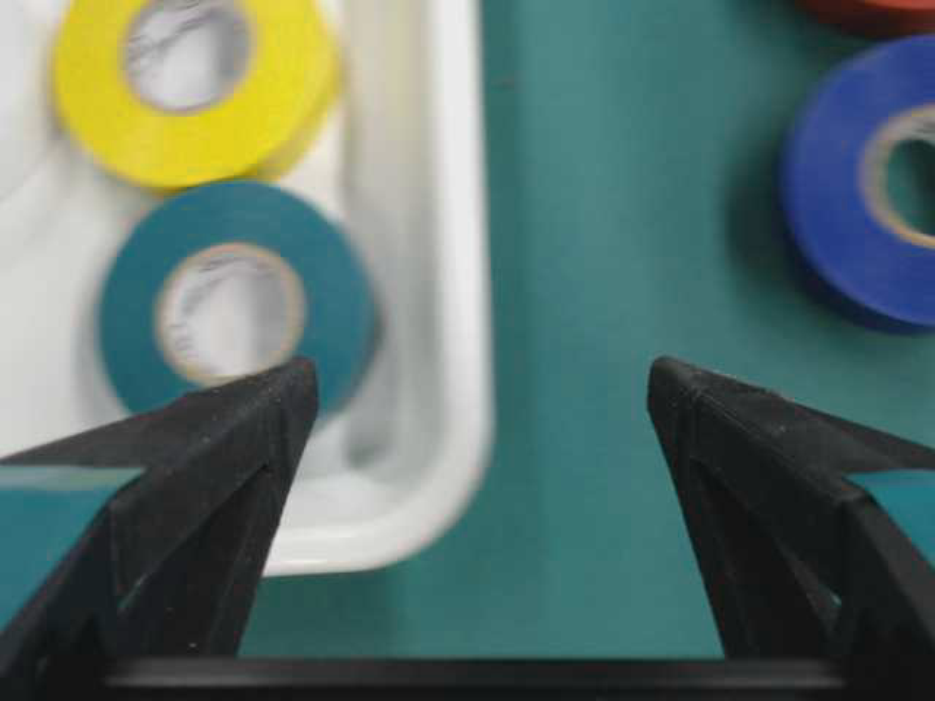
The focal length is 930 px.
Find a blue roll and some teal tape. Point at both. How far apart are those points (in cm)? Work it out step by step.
Blue roll: pixel (244, 241), depth ~ 23.8 cm
Teal tape: pixel (241, 212), depth ~ 23.9 cm
Gap across the image ~ 0.8 cm
Depth gap = 23.9 - 23.8 = 0.1 cm
Distance = sqrt(gap across the image**2 + depth gap**2) = sqrt(0.8**2 + 0.1**2) = 0.8 cm
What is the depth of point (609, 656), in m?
0.236
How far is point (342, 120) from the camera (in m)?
0.260
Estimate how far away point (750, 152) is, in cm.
25.0
